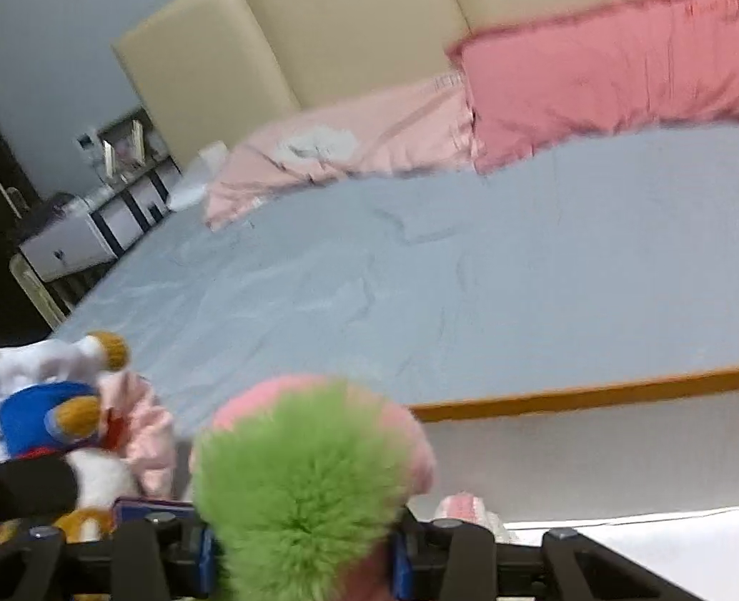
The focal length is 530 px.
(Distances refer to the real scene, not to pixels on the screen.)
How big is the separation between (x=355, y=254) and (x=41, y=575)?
69.3 centimetres

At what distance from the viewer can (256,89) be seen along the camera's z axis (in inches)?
50.26

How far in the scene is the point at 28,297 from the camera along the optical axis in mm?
1708

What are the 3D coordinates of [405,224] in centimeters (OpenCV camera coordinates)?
(5.2, -11.0, 76.3)

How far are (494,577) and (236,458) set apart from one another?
5.6 cm

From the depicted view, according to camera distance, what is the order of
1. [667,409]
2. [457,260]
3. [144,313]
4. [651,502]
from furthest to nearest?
1. [144,313]
2. [457,260]
3. [651,502]
4. [667,409]

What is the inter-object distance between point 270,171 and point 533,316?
2.555ft

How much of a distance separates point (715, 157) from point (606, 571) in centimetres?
75.5

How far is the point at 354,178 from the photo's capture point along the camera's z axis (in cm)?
101.5

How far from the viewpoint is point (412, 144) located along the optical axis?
0.957 m

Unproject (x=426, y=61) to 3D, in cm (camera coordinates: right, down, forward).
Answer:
(13.8, -54.2, 112.1)

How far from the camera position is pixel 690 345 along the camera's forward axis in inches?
15.47

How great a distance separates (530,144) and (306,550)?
840 mm

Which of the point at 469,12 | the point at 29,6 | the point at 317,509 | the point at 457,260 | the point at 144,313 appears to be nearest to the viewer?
the point at 317,509

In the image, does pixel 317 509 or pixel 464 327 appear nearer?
pixel 317 509

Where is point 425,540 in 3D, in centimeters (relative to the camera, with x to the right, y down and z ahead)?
(1.1, 4.4, 9.3)

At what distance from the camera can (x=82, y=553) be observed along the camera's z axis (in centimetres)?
7.3

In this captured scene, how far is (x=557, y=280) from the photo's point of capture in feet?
1.749

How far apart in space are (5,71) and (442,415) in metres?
2.084

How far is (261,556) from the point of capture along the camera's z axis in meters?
0.092

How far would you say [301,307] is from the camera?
67.7 centimetres

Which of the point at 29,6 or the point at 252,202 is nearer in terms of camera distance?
the point at 252,202

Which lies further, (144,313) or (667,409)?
(144,313)
